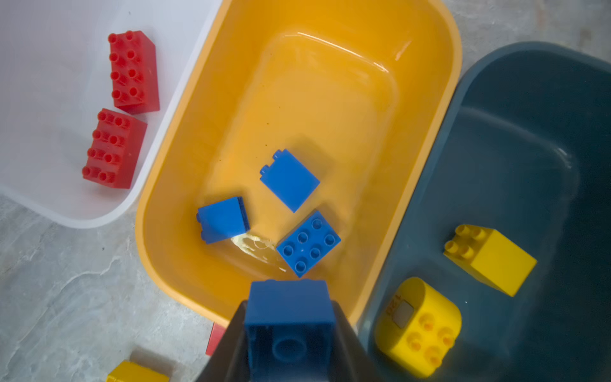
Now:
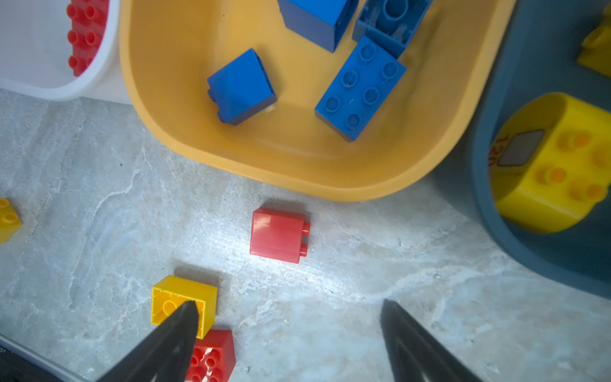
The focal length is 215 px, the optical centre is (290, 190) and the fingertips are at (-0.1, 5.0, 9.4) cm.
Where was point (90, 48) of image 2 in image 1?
[105, 163]
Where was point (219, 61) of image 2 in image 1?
[209, 190]
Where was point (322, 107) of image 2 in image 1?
[281, 250]
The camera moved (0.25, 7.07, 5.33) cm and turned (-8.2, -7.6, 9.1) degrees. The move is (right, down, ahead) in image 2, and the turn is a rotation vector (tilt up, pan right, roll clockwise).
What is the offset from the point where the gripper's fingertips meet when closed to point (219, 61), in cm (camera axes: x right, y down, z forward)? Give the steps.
In image 1: (209, 190)
Lens distortion: small, but non-square pixels can throw off triangulation
Depth by eye ≈ 15.9 cm
Right of the camera ≈ -5.2 cm
Down from the camera ≈ -9.0 cm
Offset = (right, down, depth) − fingertips = (-5.2, -9.0, 15.9) − (-0.1, 5.0, 9.4) = (-5.1, -14.0, 6.5) cm
Would closing now pinch that exact spot? no
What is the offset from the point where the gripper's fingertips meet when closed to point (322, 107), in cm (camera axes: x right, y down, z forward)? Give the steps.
In image 1: (281, 250)
Lens distortion: small, but non-square pixels can throw off triangulation
Depth by eye ≈ 13.4 cm
Right of the camera ≈ 2.0 cm
Down from the camera ≈ -4.9 cm
Offset = (right, down, depth) − fingertips = (2.0, -4.9, 13.4) − (-0.1, 5.0, 9.4) = (2.1, -9.9, 4.0) cm
Would closing now pinch that exact spot? no
